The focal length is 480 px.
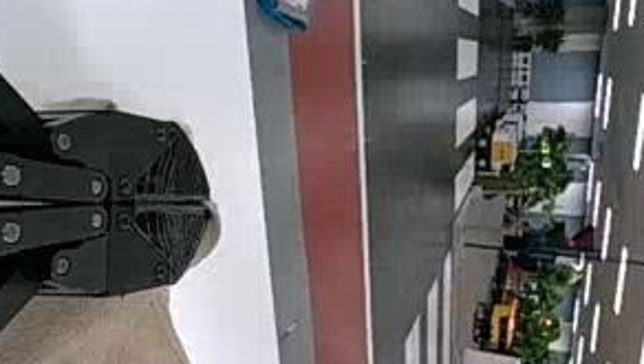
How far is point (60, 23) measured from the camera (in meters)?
0.370

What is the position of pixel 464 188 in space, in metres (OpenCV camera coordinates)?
(2.310, 0.110, 7.555)

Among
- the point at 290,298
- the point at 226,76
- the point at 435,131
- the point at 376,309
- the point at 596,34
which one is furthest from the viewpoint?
the point at 596,34

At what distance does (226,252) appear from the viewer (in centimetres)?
54.3

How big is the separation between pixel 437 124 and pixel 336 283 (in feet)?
10.375

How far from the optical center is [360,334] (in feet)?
11.028

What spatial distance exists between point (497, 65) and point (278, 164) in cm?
998.6

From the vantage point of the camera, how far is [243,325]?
0.576 meters

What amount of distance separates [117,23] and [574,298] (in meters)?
16.254

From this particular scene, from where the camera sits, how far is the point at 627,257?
7533mm

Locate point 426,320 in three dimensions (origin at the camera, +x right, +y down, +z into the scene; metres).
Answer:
(1.221, 1.617, 5.391)

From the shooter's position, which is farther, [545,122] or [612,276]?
[545,122]

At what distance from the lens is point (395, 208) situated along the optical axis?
4050 millimetres

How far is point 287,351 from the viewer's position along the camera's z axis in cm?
235.0

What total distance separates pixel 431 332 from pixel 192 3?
5.738 m

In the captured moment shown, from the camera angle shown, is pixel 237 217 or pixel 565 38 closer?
pixel 237 217

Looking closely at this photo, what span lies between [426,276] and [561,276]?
29.821ft

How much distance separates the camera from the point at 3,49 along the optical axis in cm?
33.5

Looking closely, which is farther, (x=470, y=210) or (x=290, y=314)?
(x=470, y=210)

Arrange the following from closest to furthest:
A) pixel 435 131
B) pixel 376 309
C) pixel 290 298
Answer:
pixel 290 298 < pixel 376 309 < pixel 435 131

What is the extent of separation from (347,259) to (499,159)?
618.3 cm

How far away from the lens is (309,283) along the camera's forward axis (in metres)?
2.563

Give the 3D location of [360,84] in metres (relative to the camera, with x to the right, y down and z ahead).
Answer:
(0.258, -0.626, 3.118)
